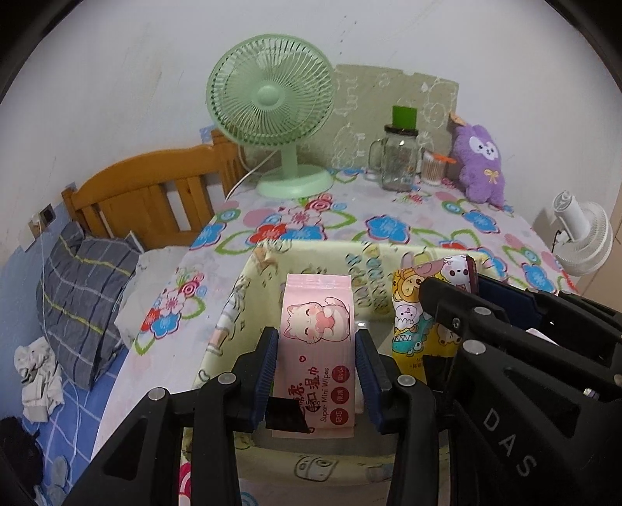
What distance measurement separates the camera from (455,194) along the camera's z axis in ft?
1.563

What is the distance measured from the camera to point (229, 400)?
68 mm

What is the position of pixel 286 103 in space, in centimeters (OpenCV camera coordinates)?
(-4.1, -26.0, 30.1)

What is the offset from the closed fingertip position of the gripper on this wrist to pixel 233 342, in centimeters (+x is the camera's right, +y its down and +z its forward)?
(-4.8, 0.8, 0.4)

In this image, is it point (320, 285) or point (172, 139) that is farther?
point (172, 139)

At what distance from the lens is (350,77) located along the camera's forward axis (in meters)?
0.421

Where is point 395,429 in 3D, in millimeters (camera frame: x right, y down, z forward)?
(27, 51, 62)

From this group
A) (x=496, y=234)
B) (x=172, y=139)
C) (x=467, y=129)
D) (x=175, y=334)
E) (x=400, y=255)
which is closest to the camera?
(x=400, y=255)

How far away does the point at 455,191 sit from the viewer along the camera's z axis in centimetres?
49.0

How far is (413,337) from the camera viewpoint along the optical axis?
121mm

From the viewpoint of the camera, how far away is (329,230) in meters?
0.371

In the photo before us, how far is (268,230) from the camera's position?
1.242 feet

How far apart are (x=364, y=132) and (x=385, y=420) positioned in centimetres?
61.1

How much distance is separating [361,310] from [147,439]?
191 mm

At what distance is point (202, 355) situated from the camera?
8.50 inches

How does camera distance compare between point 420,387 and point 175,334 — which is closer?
point 420,387

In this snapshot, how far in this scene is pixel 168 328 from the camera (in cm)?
24.1

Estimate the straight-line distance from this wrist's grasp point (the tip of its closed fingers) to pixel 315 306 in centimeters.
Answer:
1.6

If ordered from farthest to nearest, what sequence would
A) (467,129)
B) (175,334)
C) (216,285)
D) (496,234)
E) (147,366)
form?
1. (467,129)
2. (496,234)
3. (216,285)
4. (175,334)
5. (147,366)

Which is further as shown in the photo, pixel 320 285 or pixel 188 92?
pixel 188 92

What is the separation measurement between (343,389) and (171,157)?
71.4cm

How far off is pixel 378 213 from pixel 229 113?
312mm

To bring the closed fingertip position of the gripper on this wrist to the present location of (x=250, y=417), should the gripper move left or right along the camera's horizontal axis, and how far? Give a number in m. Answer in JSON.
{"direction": "left", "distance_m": 0.020}

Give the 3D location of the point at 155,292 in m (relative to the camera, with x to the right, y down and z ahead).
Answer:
(-0.301, 0.040, 0.383)

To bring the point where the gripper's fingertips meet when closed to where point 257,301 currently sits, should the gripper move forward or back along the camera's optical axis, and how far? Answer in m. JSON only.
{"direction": "forward", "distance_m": 0.039}

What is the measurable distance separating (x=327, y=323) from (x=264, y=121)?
1.129ft

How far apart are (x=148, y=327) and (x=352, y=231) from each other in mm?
321
